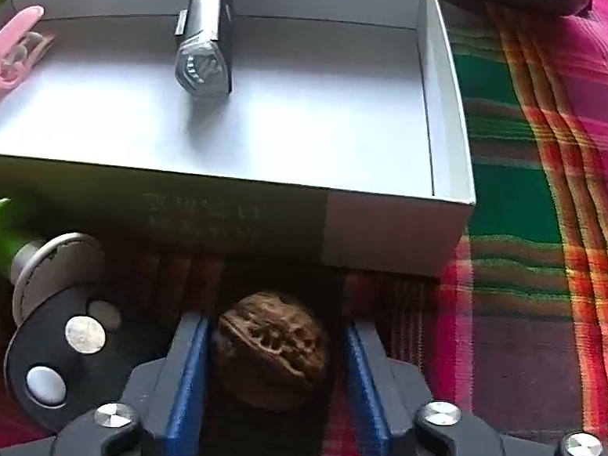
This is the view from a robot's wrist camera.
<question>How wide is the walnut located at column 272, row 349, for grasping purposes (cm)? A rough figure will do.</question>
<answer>about 3 centimeters</answer>
